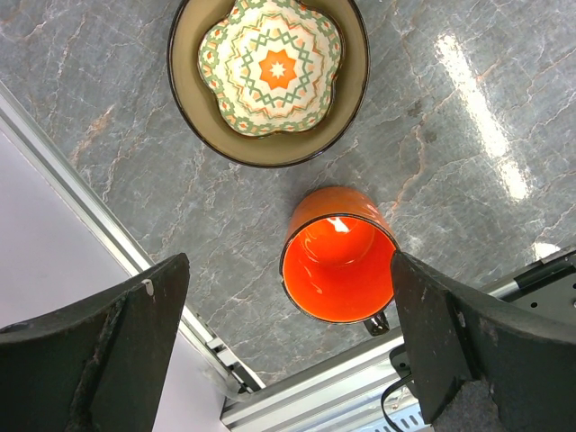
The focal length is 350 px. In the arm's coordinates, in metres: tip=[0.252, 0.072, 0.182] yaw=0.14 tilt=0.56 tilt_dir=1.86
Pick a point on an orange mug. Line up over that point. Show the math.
Orange mug: pixel (340, 247)
Going straight down, the gripper lands at: (309, 174)
Gap right in the picture ≈ 0.030 m
Gap up in the picture ≈ -0.066 m
Picture right, in the arm's axes = (cos(yaw), sin(yaw)) = (cos(0.14), sin(0.14)) = (0.990, 0.140)
Picture up, in the arm's axes = (-sin(yaw), cos(yaw)) = (-0.140, 0.990)
Move = gap right × picture right + gap up × picture up = 0.030 × (0.990, 0.140) + (-0.066) × (-0.140, 0.990) = (0.039, -0.061) m
Target = tip + move = (0.252, 0.072) + (0.039, -0.061) = (0.291, 0.011) m
Length of the move = √(0.039² + (-0.061)²) = 0.072 m
Lined up to begin with (within 0.02 m)? 0.072 ≥ 0.02, so no
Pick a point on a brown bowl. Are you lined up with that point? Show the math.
Brown bowl: pixel (276, 150)
Going straight down, the gripper lands at: (309, 174)
Gap right in the picture ≈ -0.020 m
Gap up in the picture ≈ 0.030 m
Picture right, in the arm's axes = (cos(yaw), sin(yaw)) = (cos(0.14), sin(0.14)) = (0.990, 0.140)
Picture up, in the arm's axes = (-sin(yaw), cos(yaw)) = (-0.140, 0.990)
Move = gap right × picture right + gap up × picture up = -0.020 × (0.990, 0.140) + 0.030 × (-0.140, 0.990) = (-0.024, 0.027) m
Target = tip + move = (0.252, 0.072) + (-0.024, 0.027) = (0.228, 0.099) m
Length of the move = √((-0.024)² + 0.027²) = 0.036 m
Lined up (within 0.02 m)? 0.036 ≥ 0.02, so no
